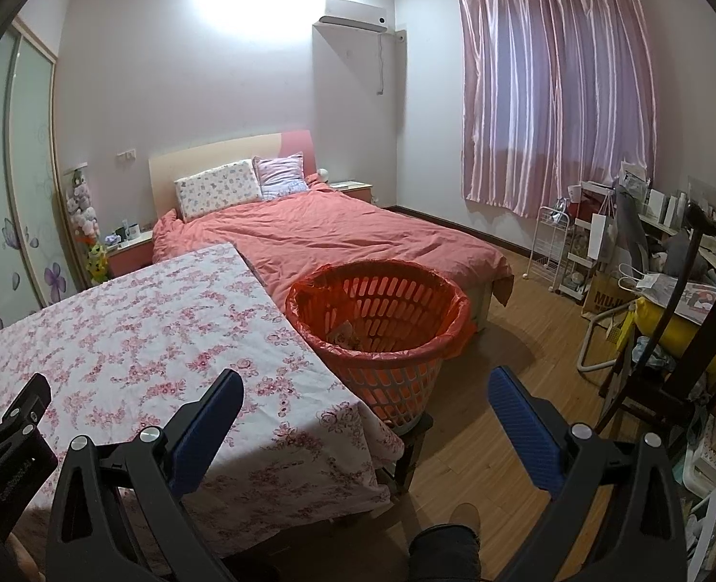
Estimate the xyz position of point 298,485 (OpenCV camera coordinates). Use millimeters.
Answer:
(-65, 207, 263)

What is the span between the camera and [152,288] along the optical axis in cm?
48.3

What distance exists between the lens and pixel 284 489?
0.835 ft

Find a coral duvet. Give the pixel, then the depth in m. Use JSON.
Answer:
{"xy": [348, 233], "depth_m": 1.481}

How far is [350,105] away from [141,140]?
2.00 m

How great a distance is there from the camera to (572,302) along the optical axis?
1.63 meters

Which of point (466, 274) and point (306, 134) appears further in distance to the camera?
point (306, 134)

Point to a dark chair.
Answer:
[710, 319]

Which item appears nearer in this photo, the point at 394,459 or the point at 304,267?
the point at 394,459

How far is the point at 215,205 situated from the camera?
1966 millimetres

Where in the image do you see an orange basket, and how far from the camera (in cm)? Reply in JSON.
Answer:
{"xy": [376, 310], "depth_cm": 59.8}

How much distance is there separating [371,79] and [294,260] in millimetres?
2551

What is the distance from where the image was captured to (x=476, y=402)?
3.511ft

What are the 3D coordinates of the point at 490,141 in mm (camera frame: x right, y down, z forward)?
(1124, -1282, 2125)

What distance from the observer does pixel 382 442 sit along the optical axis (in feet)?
1.04

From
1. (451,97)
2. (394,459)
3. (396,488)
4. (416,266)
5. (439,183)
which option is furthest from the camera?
(439,183)

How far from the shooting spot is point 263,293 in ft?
1.50

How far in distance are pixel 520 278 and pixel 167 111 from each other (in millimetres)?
3031

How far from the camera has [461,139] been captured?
7.911ft

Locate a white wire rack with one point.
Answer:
(554, 247)

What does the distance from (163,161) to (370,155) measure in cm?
207.7
